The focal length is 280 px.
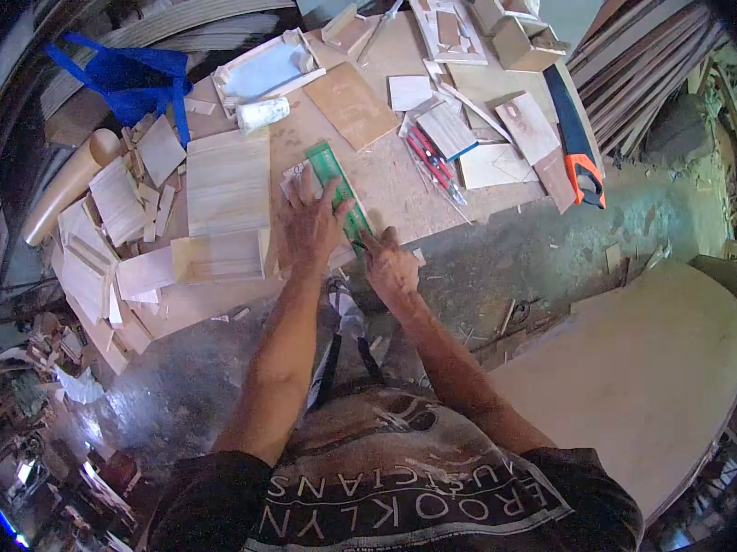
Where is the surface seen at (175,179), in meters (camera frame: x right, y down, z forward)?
(-0.415, -0.208, 0.478)

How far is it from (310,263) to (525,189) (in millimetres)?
480

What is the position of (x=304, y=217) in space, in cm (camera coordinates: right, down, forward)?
(-11.1, -10.2, 47.3)

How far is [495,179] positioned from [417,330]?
354 mm

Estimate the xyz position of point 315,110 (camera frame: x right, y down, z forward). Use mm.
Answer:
(-103, -324, 477)

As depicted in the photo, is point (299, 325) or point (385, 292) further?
point (385, 292)

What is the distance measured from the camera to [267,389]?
0.285m

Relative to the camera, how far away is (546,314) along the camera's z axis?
1444 millimetres

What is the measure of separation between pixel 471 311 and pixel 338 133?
1.184m

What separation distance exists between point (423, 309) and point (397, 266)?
0.082 meters

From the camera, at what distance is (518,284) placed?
1416mm

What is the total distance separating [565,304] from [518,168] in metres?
1.378

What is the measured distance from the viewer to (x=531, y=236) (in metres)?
1.374

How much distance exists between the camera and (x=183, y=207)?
491 mm

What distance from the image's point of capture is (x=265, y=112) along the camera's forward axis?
0.427m

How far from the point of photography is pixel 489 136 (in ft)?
1.643

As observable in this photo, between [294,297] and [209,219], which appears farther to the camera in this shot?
[209,219]

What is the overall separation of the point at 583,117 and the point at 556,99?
0.326 feet

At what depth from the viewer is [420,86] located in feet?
1.554

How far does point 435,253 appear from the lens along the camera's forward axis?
1352mm

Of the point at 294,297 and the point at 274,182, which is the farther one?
the point at 274,182
